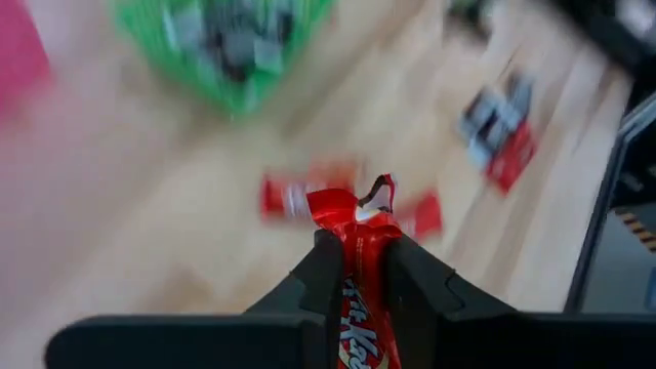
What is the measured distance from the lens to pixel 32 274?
0.689 feet

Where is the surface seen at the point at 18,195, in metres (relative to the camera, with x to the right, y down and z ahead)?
(-0.208, 0.005, 0.219)

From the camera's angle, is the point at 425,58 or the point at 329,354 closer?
the point at 329,354

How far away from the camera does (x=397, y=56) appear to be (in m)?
0.356

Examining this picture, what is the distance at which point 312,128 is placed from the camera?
30.1 centimetres

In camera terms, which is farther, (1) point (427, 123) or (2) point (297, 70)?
(1) point (427, 123)

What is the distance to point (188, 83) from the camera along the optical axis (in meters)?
0.263

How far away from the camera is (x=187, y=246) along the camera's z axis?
243 millimetres

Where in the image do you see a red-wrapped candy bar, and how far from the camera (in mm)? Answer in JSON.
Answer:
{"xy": [361, 298], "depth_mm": 98}

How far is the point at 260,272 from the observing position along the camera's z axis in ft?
0.833

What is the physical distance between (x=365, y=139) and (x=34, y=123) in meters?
0.256

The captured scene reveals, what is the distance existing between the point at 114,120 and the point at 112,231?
85 millimetres

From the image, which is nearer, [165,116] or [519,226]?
[165,116]

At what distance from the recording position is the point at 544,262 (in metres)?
0.343

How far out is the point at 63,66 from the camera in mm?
249

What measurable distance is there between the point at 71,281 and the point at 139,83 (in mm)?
154

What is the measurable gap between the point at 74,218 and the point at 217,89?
0.132 meters

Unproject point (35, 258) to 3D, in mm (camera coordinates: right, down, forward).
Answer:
(-191, 46, 213)
